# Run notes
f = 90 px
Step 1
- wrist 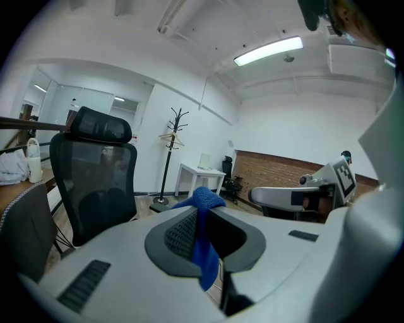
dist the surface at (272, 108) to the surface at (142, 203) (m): 3.7
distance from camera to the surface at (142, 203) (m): 1.5
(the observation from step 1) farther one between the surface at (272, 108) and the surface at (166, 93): surface at (272, 108)
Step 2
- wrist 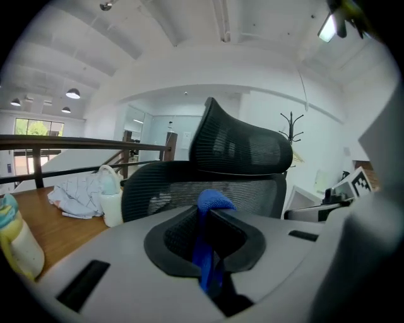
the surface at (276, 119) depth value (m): 1.2
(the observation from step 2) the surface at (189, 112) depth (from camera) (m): 3.5
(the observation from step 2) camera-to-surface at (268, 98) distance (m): 1.2
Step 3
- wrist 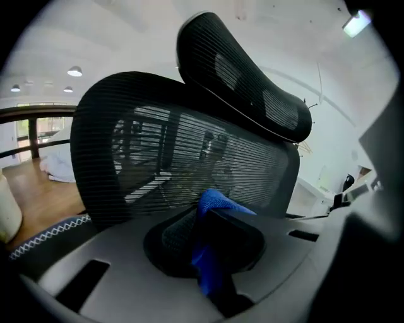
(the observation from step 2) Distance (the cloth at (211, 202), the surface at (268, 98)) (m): 1.8
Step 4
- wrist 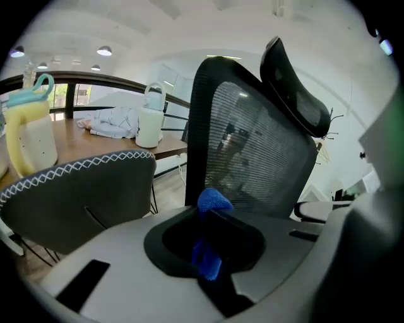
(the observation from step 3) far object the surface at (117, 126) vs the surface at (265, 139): surface at (265, 139)
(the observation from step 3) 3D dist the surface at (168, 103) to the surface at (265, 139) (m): 0.2
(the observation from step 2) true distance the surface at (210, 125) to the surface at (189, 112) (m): 3.8
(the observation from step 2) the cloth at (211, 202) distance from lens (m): 0.1
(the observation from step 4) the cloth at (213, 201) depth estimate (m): 0.1
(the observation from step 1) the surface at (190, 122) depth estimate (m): 1.9
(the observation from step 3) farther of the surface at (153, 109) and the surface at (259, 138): surface at (259, 138)
